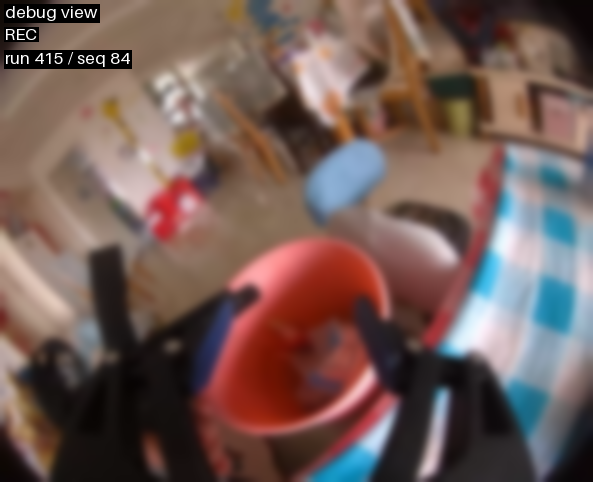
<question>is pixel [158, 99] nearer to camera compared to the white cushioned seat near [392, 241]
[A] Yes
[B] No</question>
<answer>[B] No</answer>
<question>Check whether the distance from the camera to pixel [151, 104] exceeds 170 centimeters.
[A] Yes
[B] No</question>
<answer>[A] Yes</answer>
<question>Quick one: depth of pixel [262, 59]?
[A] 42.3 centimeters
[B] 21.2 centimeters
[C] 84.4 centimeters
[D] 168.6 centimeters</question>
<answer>[C] 84.4 centimeters</answer>
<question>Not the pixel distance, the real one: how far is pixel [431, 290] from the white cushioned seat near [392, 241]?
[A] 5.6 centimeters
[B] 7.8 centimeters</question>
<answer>[B] 7.8 centimeters</answer>
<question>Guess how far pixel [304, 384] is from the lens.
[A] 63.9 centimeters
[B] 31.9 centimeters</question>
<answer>[B] 31.9 centimeters</answer>
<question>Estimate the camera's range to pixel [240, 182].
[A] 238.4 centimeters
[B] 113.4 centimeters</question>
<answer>[A] 238.4 centimeters</answer>
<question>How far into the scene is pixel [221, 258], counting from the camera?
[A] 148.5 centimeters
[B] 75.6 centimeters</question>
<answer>[A] 148.5 centimeters</answer>
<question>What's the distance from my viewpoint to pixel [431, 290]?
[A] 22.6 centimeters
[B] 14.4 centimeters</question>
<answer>[A] 22.6 centimeters</answer>
